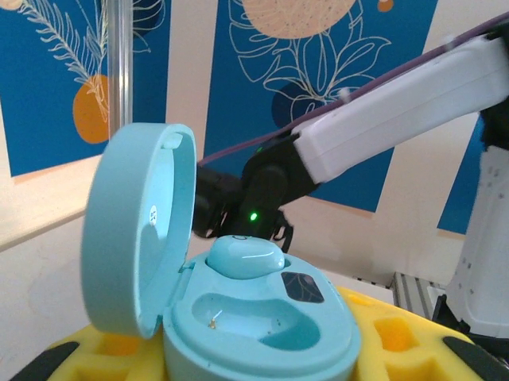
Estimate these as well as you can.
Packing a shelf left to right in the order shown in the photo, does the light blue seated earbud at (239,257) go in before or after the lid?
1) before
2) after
2

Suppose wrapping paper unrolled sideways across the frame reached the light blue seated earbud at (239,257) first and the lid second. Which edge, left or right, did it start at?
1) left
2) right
2

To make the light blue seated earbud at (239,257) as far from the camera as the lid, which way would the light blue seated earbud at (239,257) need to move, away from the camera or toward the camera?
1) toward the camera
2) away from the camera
1

